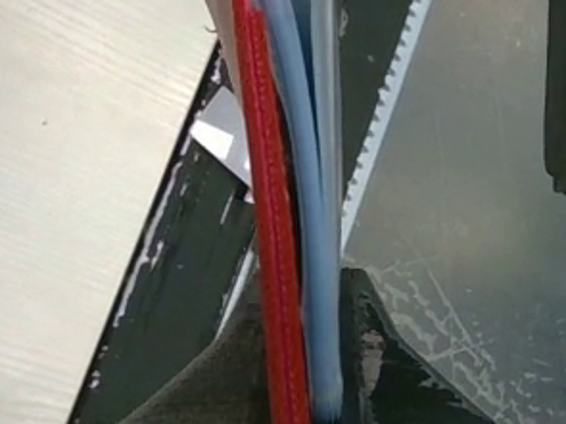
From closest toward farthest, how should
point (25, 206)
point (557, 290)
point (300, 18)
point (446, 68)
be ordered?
point (300, 18) → point (25, 206) → point (446, 68) → point (557, 290)

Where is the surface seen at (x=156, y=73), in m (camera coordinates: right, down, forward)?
(-0.068, -0.075, 0.452)

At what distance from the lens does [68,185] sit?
432 mm

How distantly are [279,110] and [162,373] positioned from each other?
39.3cm

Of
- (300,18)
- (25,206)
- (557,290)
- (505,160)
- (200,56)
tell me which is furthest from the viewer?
(557,290)

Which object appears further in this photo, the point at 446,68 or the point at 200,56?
the point at 446,68

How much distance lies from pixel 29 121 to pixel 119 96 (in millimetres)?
49

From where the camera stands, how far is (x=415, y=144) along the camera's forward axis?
0.553m

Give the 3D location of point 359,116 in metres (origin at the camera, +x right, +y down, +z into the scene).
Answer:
(0.049, -0.061, 0.523)

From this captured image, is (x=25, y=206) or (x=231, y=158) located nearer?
(x=25, y=206)

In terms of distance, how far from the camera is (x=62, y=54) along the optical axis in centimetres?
42.5

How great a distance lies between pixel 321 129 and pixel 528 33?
0.554 meters

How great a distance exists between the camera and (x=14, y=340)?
0.422 meters

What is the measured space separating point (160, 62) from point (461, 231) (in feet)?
0.822

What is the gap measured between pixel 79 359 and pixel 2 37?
16.8 cm

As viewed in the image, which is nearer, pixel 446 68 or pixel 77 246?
pixel 77 246

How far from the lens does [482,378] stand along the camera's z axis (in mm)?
604

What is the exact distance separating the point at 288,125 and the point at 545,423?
0.615 meters

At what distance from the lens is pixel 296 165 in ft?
0.303

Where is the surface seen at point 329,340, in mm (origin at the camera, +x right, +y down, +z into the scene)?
(5, 14, 94)

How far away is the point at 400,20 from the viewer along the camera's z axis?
0.537 metres

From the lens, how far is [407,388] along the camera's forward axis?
0.094 metres

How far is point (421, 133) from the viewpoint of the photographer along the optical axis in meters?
0.555
